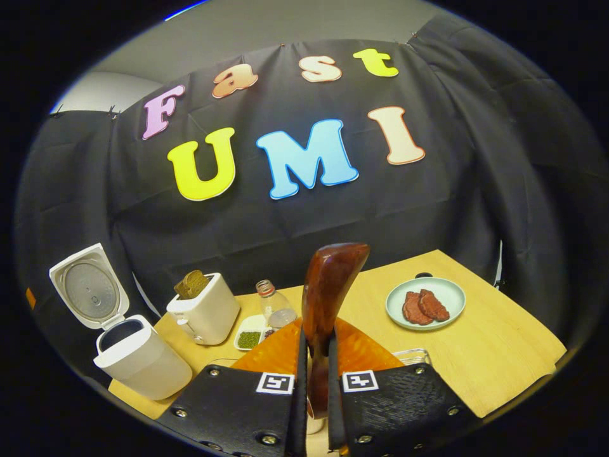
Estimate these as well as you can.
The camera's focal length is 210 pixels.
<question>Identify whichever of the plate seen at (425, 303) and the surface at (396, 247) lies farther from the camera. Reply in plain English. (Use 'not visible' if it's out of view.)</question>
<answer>Of the pair the plate seen at (425, 303) and the surface at (396, 247), the one farther out is the surface at (396, 247).</answer>
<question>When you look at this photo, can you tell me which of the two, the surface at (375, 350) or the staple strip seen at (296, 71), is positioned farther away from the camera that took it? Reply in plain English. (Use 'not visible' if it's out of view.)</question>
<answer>not visible</answer>
